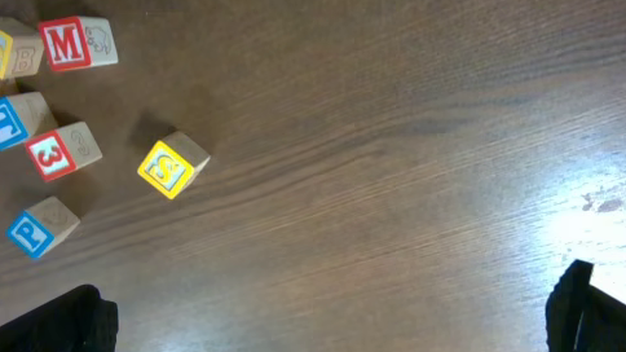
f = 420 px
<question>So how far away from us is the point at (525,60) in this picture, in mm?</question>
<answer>257</answer>
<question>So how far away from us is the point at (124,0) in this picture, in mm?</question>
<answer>276</answer>
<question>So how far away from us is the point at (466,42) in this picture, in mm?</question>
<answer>258</answer>
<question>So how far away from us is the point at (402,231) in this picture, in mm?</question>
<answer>305</answer>
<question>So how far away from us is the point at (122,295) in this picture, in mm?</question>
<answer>358</answer>
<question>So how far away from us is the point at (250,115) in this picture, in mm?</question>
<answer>291</answer>
